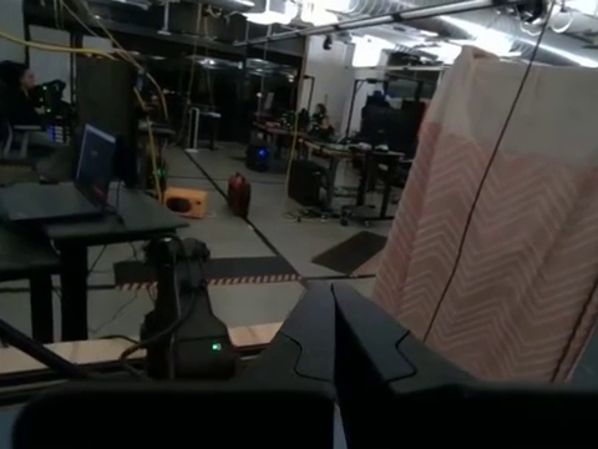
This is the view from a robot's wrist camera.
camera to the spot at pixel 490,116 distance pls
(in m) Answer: 1.692 m
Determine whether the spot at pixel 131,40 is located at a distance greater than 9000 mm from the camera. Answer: No
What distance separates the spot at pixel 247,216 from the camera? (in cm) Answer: 475.6 cm
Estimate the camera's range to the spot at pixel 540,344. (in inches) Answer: 67.3 in
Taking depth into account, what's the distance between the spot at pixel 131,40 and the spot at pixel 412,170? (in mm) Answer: 4986 mm
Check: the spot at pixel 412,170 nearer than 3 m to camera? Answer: Yes
